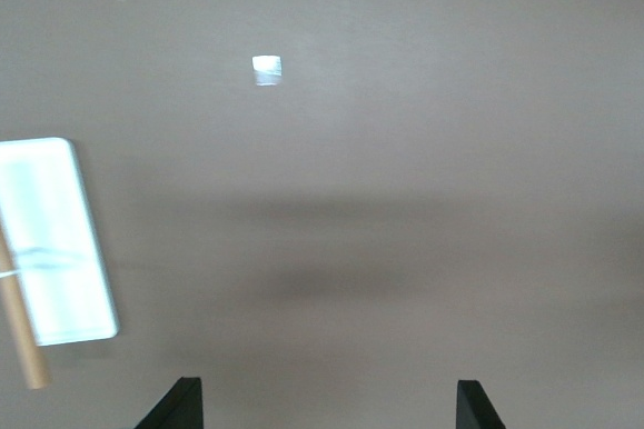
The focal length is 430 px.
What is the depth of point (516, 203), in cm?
52.9
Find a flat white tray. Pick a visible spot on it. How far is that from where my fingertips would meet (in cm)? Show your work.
Where the fingertips would meet: at (331, 387), depth ≈ 16.4 cm
Flat white tray: at (52, 241), depth ≈ 49.3 cm
Ahead = object depth − fingertip depth = 49.3 − 16.4 = 32.9 cm
Right of the fingertips ≈ -34.2 cm
Down from the fingertips ≈ -4.3 cm
Straight-line distance = √(ahead² + right² + down²) = √(32.9² + (-34.2)² + (-4.3)²) = 47.7 cm
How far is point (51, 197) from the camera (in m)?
0.481
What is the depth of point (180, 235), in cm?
50.7
